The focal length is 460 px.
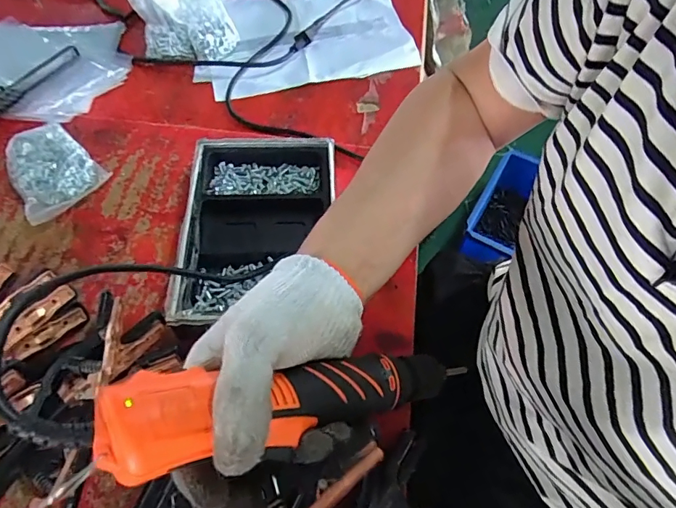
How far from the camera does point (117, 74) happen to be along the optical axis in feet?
2.08

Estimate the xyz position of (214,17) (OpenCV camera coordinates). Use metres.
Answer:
(-0.175, -0.334, 0.651)

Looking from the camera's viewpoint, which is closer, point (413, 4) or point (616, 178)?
point (616, 178)

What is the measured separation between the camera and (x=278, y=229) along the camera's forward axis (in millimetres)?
513

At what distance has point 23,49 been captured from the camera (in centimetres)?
64.6

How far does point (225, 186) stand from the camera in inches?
20.16

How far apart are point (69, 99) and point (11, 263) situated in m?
0.22

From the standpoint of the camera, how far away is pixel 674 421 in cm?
23.7

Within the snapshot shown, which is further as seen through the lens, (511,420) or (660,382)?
(511,420)

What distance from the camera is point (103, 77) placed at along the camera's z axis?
0.62m

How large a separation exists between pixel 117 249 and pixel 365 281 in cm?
30.9

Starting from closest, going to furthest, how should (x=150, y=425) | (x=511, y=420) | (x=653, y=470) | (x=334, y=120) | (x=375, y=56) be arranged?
(x=150, y=425) < (x=653, y=470) < (x=511, y=420) < (x=334, y=120) < (x=375, y=56)

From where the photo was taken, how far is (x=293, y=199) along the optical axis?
1.624 ft

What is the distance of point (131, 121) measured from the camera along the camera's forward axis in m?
0.59

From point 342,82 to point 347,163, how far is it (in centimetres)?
14.8

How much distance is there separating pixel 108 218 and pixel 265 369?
14.31 inches

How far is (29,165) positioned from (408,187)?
44.2 cm

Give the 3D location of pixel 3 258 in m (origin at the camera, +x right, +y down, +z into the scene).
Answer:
(-0.347, 0.005, 0.479)

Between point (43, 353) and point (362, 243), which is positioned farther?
point (43, 353)

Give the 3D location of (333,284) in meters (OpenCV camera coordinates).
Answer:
(-0.003, 0.019, 0.286)

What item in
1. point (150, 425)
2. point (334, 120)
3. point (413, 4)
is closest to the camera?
point (150, 425)

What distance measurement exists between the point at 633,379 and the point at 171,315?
0.35 m

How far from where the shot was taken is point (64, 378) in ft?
1.24
